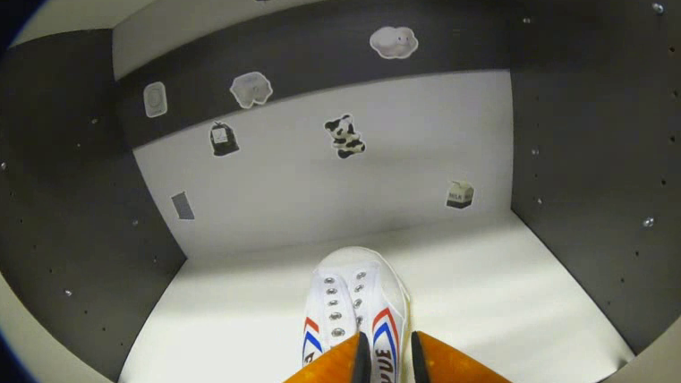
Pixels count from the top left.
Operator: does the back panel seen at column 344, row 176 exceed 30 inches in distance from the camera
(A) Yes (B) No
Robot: B
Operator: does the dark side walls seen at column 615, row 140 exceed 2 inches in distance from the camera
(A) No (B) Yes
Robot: B
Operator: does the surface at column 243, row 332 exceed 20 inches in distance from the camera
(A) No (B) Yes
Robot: A
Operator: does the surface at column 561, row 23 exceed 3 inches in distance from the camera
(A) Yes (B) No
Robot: A
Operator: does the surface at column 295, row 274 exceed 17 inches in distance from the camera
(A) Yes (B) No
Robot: B
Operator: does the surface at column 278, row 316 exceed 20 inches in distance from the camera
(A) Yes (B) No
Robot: B
